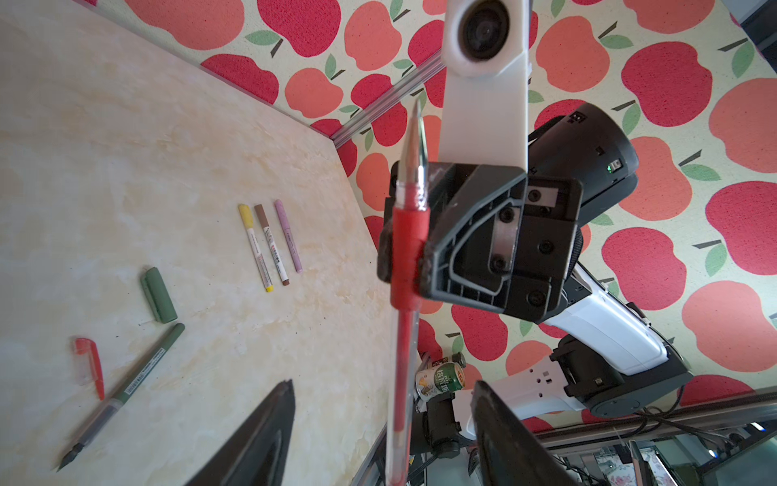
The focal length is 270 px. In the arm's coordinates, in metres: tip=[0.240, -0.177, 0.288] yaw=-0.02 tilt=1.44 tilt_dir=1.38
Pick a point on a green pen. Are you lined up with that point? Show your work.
Green pen: at (143, 375)
Going straight down, the gripper lands at: (380, 394)
Gap right in the picture ≈ -0.008 m
Gap up in the picture ≈ 0.083 m
Picture right, in the arm's axes = (cos(yaw), sin(yaw)) = (cos(-0.02), sin(-0.02)) = (1.000, -0.020)
Picture up, in the arm's axes = (-sin(yaw), cos(yaw)) = (0.020, 1.000)
Move = gap right × picture right + gap up × picture up = -0.008 × (1.000, -0.020) + 0.083 × (0.020, 1.000) = (-0.006, 0.083) m
Target = tip + move = (0.240, -0.177) + (-0.006, 0.083) = (0.234, -0.094) m
Distance to move = √((-0.006)² + 0.083²) = 0.083 m
Lined up (within 0.02 m)? 0.083 ≥ 0.02, so no
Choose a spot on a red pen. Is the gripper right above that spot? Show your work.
Red pen: at (405, 252)
Going straight down, the gripper lands at: (380, 394)
Gap right in the picture ≈ -0.032 m, after correcting for the viewing angle (in raw pixels, the point is right of the landing spot)
Gap up in the picture ≈ 0.017 m
Picture right, in the arm's axes = (cos(yaw), sin(yaw)) = (cos(-0.02), sin(-0.02)) = (1.000, -0.020)
Picture up, in the arm's axes = (-sin(yaw), cos(yaw)) = (0.020, 1.000)
Move = gap right × picture right + gap up × picture up = -0.032 × (1.000, -0.020) + 0.017 × (0.020, 1.000) = (-0.032, 0.018) m
Target = tip + move = (0.240, -0.177) + (-0.032, 0.018) = (0.208, -0.159) m
Distance to move = √((-0.032)² + 0.018²) = 0.037 m
Lined up (within 0.02 m)? 0.037 ≥ 0.02, so no
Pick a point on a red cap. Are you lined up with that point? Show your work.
Red cap: at (86, 359)
Going straight down, the gripper lands at: (380, 394)
Gap right in the picture ≈ -0.050 m
Gap up in the picture ≈ 0.081 m
Picture right, in the arm's axes = (cos(yaw), sin(yaw)) = (cos(-0.02), sin(-0.02)) = (1.000, -0.020)
Picture up, in the arm's axes = (-sin(yaw), cos(yaw)) = (0.020, 1.000)
Move = gap right × picture right + gap up × picture up = -0.050 × (1.000, -0.020) + 0.081 × (0.020, 1.000) = (-0.048, 0.082) m
Target = tip + move = (0.240, -0.177) + (-0.048, 0.082) = (0.192, -0.095) m
Distance to move = √((-0.048)² + 0.082²) = 0.095 m
Lined up (within 0.02 m)? 0.095 ≥ 0.02, so no
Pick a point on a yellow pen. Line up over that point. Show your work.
Yellow pen: at (254, 246)
Going straight down, the gripper lands at: (380, 394)
Gap right in the picture ≈ 0.029 m, after correcting for the viewing angle (in raw pixels, the point is left of the landing spot)
Gap up in the picture ≈ 0.288 m
Picture right, in the arm's axes = (cos(yaw), sin(yaw)) = (cos(-0.02), sin(-0.02)) = (1.000, -0.020)
Picture up, in the arm's axes = (-sin(yaw), cos(yaw)) = (0.020, 1.000)
Move = gap right × picture right + gap up × picture up = 0.029 × (1.000, -0.020) + 0.288 × (0.020, 1.000) = (0.035, 0.287) m
Target = tip + move = (0.240, -0.177) + (0.035, 0.287) = (0.275, 0.110) m
Distance to move = √(0.035² + 0.287²) = 0.289 m
Lined up to begin with (within 0.02 m)? 0.289 ≥ 0.02, so no
